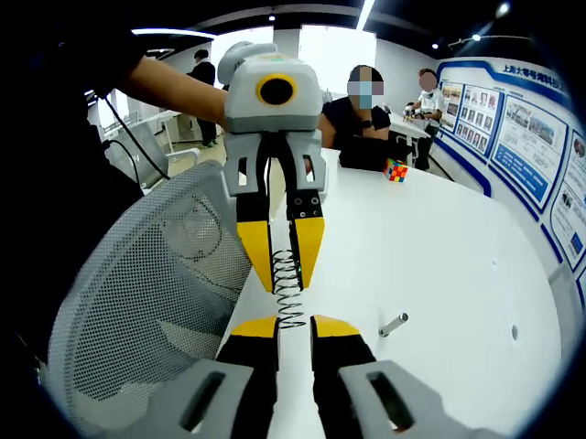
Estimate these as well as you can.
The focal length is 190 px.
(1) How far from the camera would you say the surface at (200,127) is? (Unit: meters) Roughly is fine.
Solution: About 2.70 meters from the camera.
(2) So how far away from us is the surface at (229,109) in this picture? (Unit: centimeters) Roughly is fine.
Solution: Estimated at 12 centimeters.
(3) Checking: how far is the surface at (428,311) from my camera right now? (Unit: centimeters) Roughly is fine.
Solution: Approximately 24 centimeters.
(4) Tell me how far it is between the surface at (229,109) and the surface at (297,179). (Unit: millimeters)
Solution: Looks like 76 millimeters.
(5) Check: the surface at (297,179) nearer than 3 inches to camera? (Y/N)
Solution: N.
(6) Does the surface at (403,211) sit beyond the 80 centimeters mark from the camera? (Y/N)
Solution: N.
